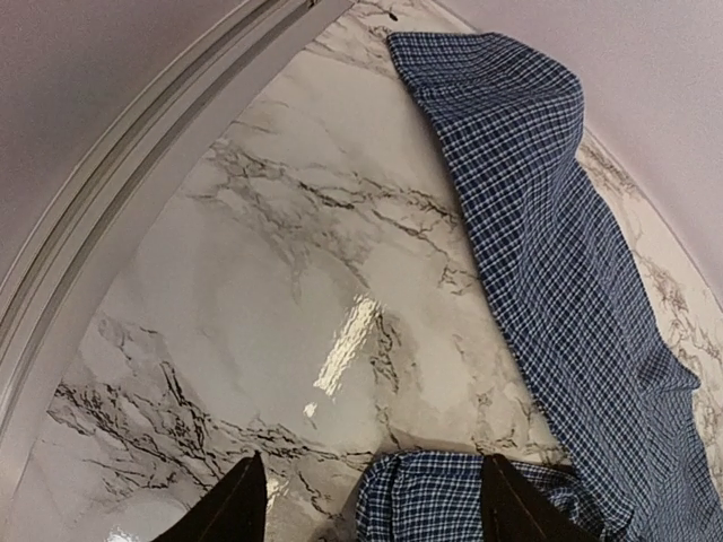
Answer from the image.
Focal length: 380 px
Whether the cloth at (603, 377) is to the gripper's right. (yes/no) Yes.
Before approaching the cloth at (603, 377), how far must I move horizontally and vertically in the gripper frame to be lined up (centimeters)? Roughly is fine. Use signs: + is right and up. (16, -7)
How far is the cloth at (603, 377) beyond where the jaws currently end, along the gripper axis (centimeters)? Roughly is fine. 11
